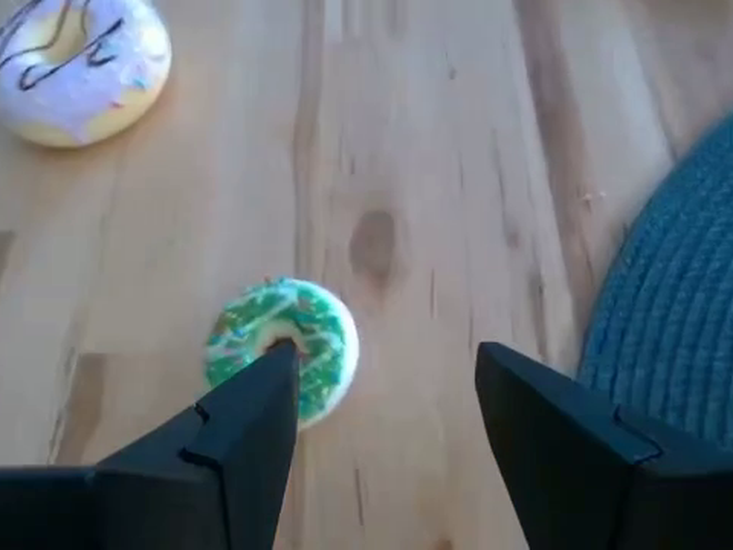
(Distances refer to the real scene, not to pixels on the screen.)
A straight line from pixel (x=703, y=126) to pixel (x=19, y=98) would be 274 mm long.
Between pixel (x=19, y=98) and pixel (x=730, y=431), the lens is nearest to pixel (x=730, y=431).
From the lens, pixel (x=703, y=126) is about 192 mm away.
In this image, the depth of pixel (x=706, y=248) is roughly 169 mm.
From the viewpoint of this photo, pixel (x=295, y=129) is 215 mm away.
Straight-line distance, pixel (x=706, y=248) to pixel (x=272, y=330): 146 mm.
